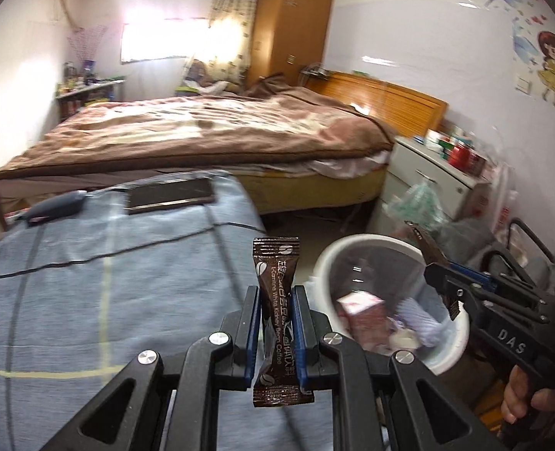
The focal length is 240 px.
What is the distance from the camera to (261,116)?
131.3cm

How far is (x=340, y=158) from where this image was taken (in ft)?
2.916

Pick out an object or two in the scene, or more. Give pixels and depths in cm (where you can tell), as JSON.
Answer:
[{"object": "dark phone", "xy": [172, 196], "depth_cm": 36.8}, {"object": "table", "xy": [84, 283], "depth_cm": 21.0}, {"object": "pinkish carton", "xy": [363, 313], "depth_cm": 21.9}, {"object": "brown coffee sachet", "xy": [277, 313], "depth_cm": 10.5}, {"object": "grey pouch", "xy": [56, 207]}, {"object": "white trash bin", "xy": [457, 336], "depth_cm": 22.5}]

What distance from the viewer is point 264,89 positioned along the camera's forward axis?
1849mm

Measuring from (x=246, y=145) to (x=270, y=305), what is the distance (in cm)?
74.9

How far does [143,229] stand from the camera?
11.79 inches

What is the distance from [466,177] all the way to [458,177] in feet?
0.115

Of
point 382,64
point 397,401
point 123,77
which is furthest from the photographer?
point 123,77

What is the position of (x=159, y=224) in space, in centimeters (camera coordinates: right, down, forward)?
(-16.8, -0.3, 31.1)

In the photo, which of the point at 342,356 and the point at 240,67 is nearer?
the point at 342,356

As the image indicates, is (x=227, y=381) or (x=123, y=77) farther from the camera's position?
(x=123, y=77)

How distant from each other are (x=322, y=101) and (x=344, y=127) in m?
0.621

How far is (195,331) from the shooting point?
0.201 meters

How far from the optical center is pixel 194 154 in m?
0.677

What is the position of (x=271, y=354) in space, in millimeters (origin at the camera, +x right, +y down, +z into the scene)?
(-3, 58, 95)

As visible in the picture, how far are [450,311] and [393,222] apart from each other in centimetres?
90.1

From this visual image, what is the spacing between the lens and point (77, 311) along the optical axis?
0.587 ft

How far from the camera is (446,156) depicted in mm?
723
